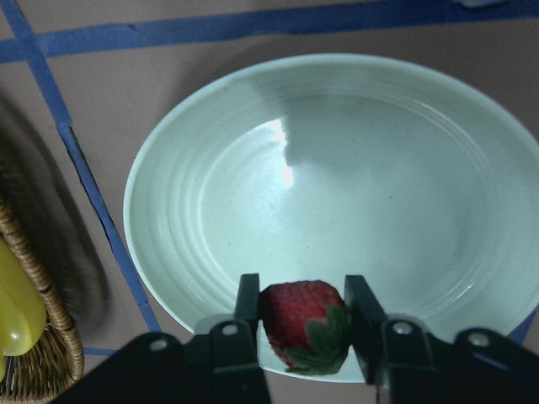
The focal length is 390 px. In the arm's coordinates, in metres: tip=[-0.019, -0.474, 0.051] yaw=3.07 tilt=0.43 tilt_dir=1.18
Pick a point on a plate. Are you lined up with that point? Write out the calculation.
Plate: pixel (328, 166)
Where the gripper would land: (304, 296)
Offset right in the image ≈ 0.005 m
Offset up in the image ≈ 0.035 m
Image right, in the arm's axes = (cos(yaw), sin(yaw)) = (cos(3.07), sin(3.07)) = (-0.997, 0.072)
Image up, in the arm's axes = (-sin(yaw), cos(yaw)) = (-0.072, -0.997)
Move = offset right × image right + offset up × image up = 0.005 × (-0.997, 0.072) + 0.035 × (-0.072, -0.997) = (-0.008, -0.035) m
New position = tip + move = (-0.019, -0.474) + (-0.008, -0.035) = (-0.027, -0.509) m
Distance to move = √((-0.008)² + (-0.035)²) = 0.036 m
Lined up (within 0.02 m)? 0.036 ≥ 0.02, so no
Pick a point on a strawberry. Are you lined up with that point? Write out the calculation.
Strawberry: pixel (304, 316)
Where the gripper would land: (304, 296)
Offset right in the image ≈ 0.002 m
Offset up in the image ≈ 0.021 m, after correcting for the viewing angle (in raw pixels, the point is below the landing spot)
Image right, in the arm's axes = (cos(yaw), sin(yaw)) = (cos(3.07), sin(3.07)) = (-0.997, 0.072)
Image up, in the arm's axes = (-sin(yaw), cos(yaw)) = (-0.072, -0.997)
Move = offset right × image right + offset up × image up = 0.002 × (-0.997, 0.072) + 0.021 × (-0.072, -0.997) = (-0.004, -0.021) m
New position = tip + move = (-0.019, -0.474) + (-0.004, -0.021) = (-0.023, -0.495) m
Distance to move = √((-0.004)² + (-0.021)²) = 0.021 m
Lined up (within 0.02 m)? 0.021 ≥ 0.02, so no
